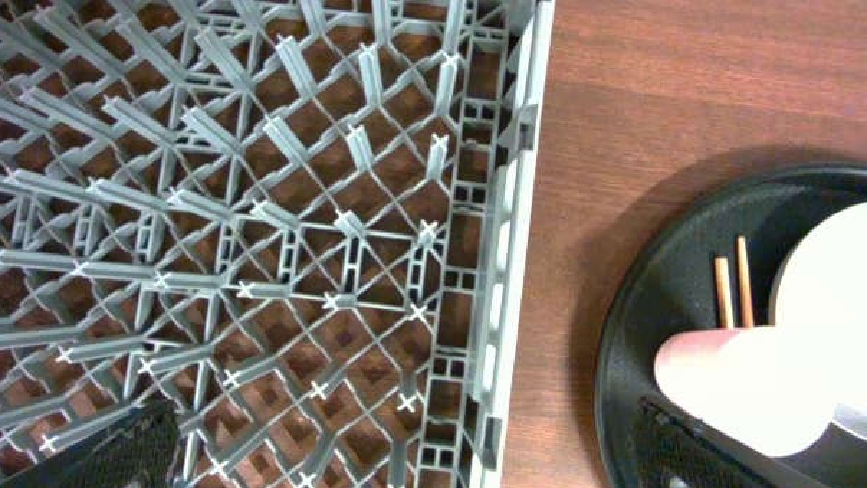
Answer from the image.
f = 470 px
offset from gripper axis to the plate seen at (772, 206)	11.6 inches to the right; 2.1 inches down
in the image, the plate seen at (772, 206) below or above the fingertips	above
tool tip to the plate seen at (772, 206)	16.3 inches
